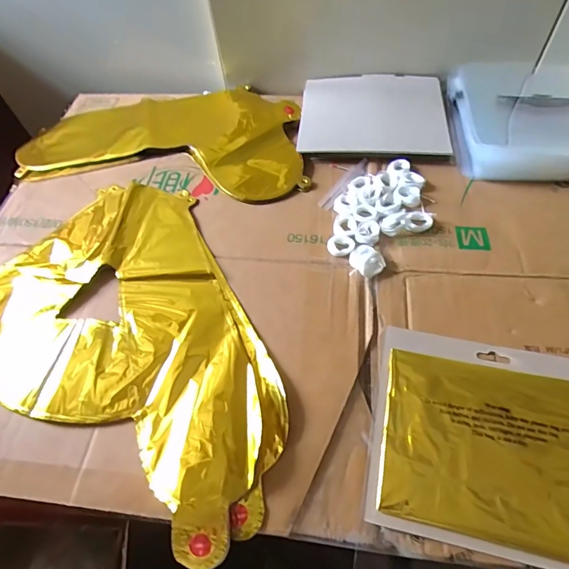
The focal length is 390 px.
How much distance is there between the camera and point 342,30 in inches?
25.11

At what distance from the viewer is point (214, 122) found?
2.032 ft

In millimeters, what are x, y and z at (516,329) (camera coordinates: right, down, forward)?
(218, 42, 370)

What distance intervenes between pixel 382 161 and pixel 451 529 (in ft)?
1.331

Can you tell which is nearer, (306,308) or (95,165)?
(306,308)

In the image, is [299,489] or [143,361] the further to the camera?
[143,361]

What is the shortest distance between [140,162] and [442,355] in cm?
46.1

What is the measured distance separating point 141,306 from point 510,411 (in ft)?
1.153

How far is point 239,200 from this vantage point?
19.32 inches

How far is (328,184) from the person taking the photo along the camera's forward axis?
499 mm

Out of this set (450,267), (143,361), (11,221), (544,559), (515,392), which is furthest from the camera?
(11,221)

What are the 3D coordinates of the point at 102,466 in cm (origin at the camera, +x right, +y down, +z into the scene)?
(-15.0, 15.0, 32.6)

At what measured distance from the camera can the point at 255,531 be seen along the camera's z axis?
0.297m

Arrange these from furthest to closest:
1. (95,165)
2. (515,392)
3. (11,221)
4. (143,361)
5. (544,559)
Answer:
(95,165)
(11,221)
(143,361)
(515,392)
(544,559)

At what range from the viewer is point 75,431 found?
0.349 m

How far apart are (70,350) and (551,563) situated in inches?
17.03

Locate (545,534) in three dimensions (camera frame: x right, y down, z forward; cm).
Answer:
(18.7, 17.9, 28.2)

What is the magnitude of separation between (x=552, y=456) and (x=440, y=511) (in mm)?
99

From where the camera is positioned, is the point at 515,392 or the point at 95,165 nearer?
the point at 515,392

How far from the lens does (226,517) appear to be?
0.966 feet

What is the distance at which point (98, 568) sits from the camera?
680 mm

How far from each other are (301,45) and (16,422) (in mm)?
643

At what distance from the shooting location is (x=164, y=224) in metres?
0.471
